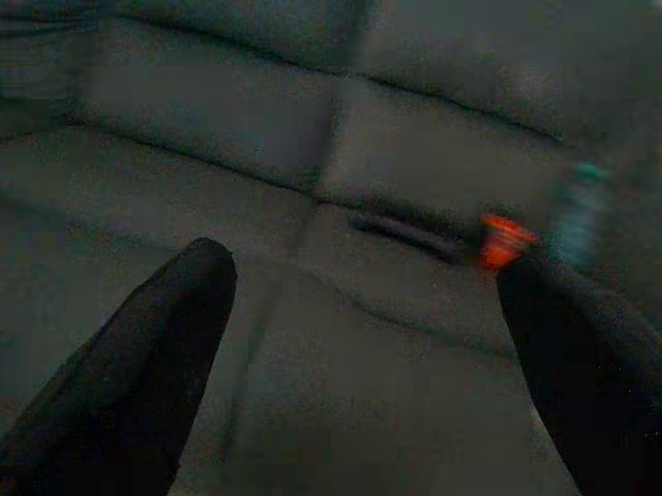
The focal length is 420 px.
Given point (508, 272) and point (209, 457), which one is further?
point (209, 457)

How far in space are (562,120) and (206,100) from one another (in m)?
0.706

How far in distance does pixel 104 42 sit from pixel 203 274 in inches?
38.09

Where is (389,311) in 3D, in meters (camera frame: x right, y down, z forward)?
(0.077, 0.091, 0.558)

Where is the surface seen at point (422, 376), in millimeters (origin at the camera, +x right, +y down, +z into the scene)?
(98, 144, 452)

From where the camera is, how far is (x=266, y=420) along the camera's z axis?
41.0 cm

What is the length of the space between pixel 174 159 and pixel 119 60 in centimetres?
24.1

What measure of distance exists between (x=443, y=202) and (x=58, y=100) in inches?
31.50

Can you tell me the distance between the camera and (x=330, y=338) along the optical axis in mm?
465

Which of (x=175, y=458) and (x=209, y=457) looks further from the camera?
(x=209, y=457)

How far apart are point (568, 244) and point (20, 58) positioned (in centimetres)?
112.5

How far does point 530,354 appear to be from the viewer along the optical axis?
3.44 inches

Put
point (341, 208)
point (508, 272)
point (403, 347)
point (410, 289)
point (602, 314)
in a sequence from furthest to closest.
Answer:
point (341, 208) > point (410, 289) > point (403, 347) > point (508, 272) > point (602, 314)

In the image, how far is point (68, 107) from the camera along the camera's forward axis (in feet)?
2.804

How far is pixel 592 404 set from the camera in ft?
0.223

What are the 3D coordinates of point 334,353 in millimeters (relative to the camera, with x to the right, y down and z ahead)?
(3, 119, 450)

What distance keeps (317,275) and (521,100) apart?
56.2 centimetres

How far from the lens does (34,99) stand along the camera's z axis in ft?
2.751

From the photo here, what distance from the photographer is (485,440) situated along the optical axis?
0.420 meters

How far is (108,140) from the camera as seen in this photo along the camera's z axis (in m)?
0.824

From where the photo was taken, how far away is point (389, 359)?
46.1 cm

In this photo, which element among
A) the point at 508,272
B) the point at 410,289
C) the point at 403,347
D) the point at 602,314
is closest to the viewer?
the point at 602,314

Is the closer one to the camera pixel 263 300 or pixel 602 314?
pixel 602 314
